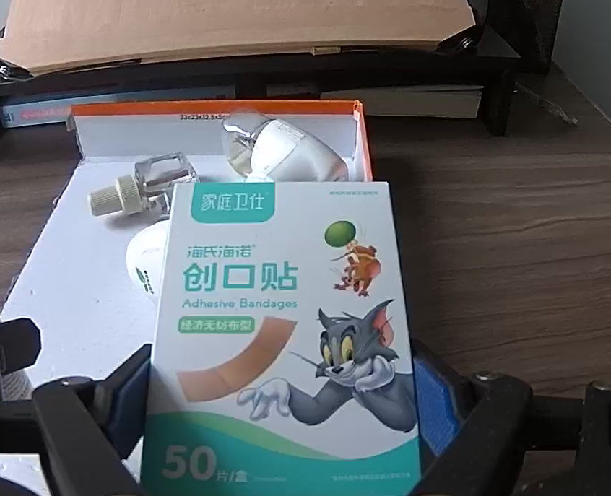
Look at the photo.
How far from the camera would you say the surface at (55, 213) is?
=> Roughly 366 mm
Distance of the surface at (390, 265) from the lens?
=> Roughly 140 mm
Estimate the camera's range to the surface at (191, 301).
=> Roughly 132 mm
